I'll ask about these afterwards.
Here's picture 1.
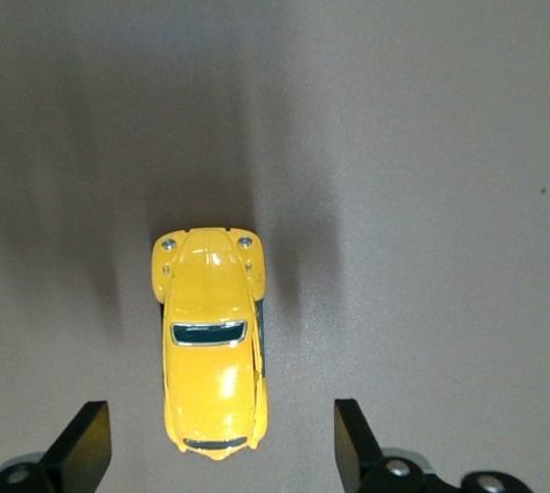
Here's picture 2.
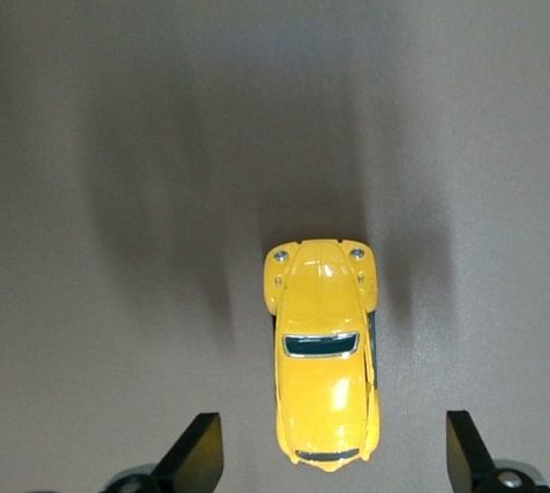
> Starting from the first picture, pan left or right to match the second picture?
Left.
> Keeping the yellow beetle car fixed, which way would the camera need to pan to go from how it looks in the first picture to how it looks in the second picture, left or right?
Left.
